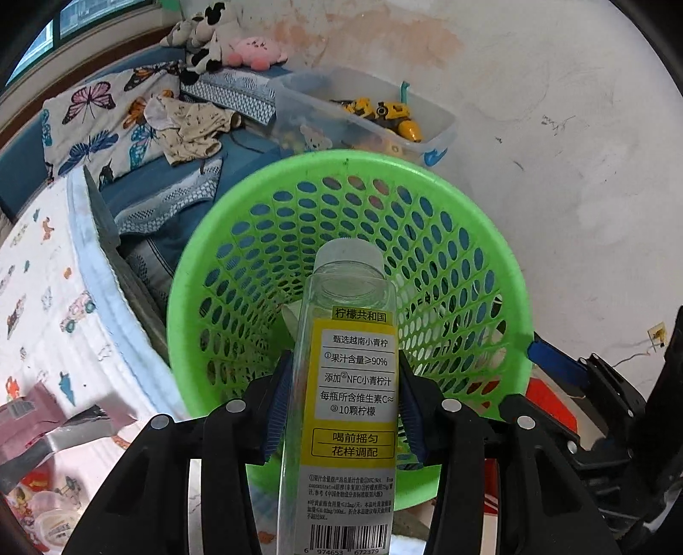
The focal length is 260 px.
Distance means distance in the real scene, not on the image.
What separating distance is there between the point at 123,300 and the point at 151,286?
368 millimetres

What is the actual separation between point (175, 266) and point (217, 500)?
560mm

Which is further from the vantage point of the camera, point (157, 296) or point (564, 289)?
point (564, 289)

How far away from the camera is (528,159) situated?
19.70 inches

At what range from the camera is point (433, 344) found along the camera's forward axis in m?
0.285

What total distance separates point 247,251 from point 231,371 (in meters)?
0.102

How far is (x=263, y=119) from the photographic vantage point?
63.2 centimetres

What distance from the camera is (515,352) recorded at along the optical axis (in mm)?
167

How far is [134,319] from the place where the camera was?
152 millimetres

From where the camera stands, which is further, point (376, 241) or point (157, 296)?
point (157, 296)

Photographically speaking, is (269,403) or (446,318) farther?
(446,318)

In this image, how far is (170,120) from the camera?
589mm

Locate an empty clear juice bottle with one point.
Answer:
[348, 384]

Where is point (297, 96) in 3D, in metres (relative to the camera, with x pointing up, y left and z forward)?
(0.427, 0.094, 0.456)

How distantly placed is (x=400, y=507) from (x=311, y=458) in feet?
0.307

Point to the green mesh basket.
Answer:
(490, 239)

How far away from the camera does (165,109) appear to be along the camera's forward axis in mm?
571

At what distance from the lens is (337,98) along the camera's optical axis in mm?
681

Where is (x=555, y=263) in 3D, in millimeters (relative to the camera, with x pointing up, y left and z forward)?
(89, -689, 631)
